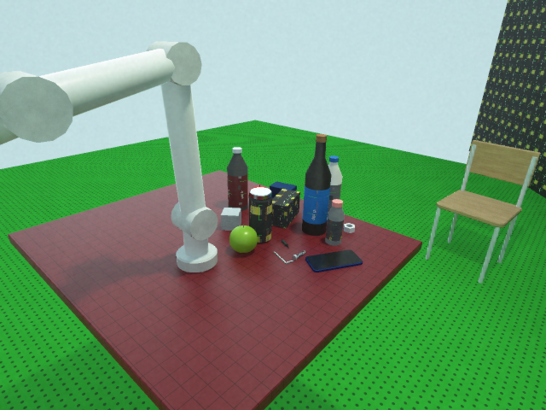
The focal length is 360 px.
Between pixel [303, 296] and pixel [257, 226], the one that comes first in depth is pixel [303, 296].
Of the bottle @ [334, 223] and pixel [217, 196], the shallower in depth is the bottle @ [334, 223].
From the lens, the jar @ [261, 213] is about 1000 mm away.
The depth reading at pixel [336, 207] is 1003 mm.
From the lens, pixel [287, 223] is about 1128 mm away.
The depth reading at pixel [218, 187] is 1434 mm.
